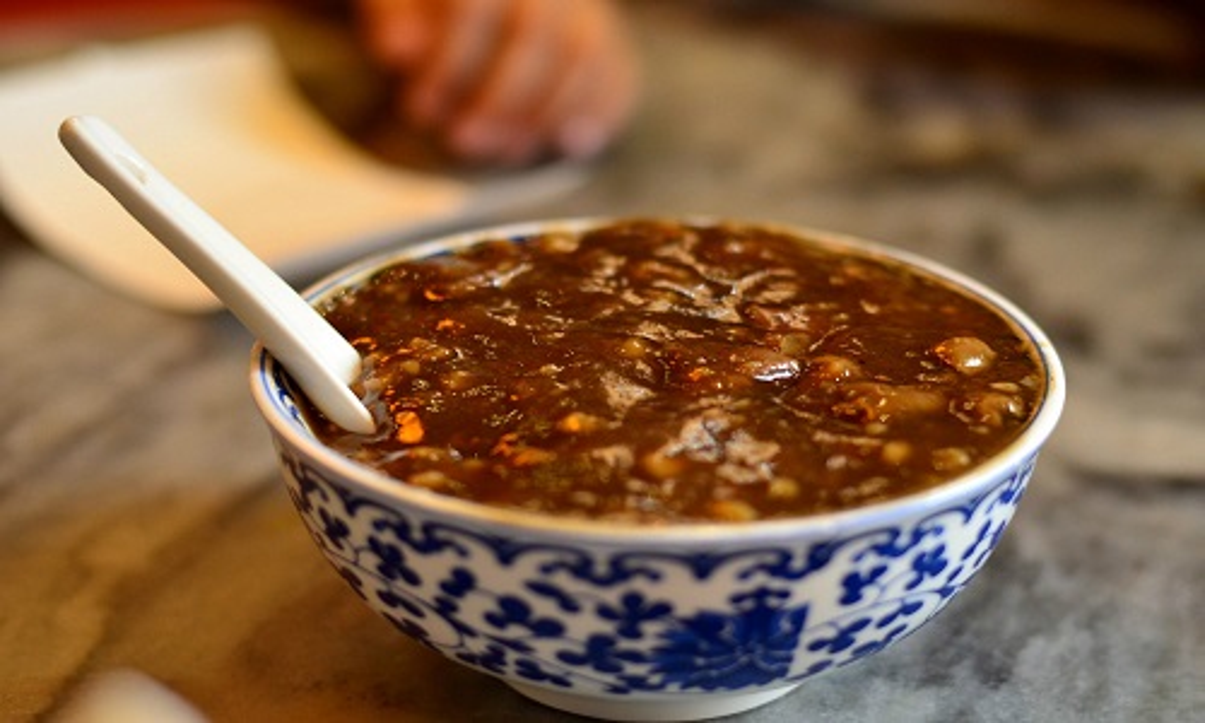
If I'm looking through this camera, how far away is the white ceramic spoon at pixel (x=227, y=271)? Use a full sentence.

The camera sees the white ceramic spoon at pixel (x=227, y=271) at a depth of 34.3 centimeters.

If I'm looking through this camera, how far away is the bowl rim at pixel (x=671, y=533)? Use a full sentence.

The camera sees the bowl rim at pixel (x=671, y=533) at a depth of 29.8 centimeters.

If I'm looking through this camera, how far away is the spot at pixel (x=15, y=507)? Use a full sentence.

The camera sees the spot at pixel (x=15, y=507) at a depth of 42.3 centimeters.

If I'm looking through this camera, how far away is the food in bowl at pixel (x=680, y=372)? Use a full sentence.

The camera sees the food in bowl at pixel (x=680, y=372) at a depth of 34.2 centimeters.

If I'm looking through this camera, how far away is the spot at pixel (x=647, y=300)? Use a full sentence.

The camera sees the spot at pixel (x=647, y=300) at a depth of 37.2 centimeters.

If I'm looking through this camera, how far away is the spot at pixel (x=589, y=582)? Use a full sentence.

The camera sees the spot at pixel (x=589, y=582) at a depth of 30.4 centimeters.

